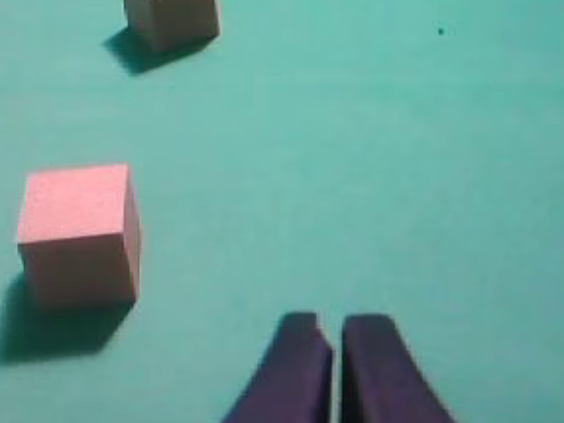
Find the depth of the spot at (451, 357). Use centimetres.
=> 27.7 centimetres
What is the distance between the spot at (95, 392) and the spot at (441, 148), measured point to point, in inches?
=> 5.6 inches
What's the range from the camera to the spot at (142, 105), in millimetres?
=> 372 millimetres
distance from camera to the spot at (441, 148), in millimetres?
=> 341 millimetres
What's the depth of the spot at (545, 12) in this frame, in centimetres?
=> 39.8 centimetres
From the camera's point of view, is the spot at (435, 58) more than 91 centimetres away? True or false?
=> false
